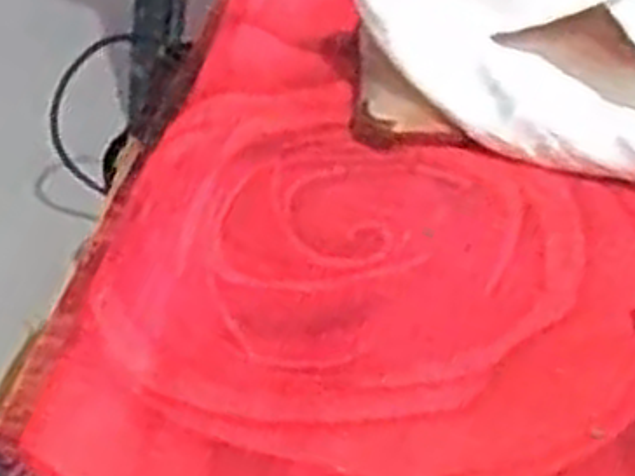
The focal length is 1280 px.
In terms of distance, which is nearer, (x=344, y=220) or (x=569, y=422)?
(x=569, y=422)

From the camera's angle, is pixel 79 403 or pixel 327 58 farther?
pixel 327 58

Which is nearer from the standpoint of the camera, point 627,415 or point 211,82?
point 627,415

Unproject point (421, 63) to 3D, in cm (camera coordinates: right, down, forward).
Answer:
(3.7, -6.2, 45.4)

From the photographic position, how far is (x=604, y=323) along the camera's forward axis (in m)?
0.385

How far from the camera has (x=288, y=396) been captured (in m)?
0.365

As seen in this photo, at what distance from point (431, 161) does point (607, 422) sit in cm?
12.6

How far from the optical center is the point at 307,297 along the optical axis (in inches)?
15.44

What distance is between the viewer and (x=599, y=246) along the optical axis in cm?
41.0

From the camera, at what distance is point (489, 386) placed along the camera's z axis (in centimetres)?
36.5

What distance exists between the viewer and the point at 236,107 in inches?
18.27

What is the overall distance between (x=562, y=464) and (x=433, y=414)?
0.128 ft

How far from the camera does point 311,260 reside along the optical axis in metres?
0.405

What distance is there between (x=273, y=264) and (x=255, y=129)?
0.071 meters

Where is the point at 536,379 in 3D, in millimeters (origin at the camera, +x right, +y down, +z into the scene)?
(64, 41, 368)

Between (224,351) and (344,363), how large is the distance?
35 mm

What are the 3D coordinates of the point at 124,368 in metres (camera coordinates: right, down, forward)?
(-0.054, 0.037, 0.371)

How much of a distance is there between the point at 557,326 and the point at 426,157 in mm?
91

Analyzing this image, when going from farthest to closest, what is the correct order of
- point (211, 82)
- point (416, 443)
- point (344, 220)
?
point (211, 82), point (344, 220), point (416, 443)

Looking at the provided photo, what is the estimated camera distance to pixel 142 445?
0.353m

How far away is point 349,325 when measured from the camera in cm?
38.4

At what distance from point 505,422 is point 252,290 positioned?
3.51 inches

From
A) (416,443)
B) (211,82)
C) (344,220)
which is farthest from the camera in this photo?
(211,82)
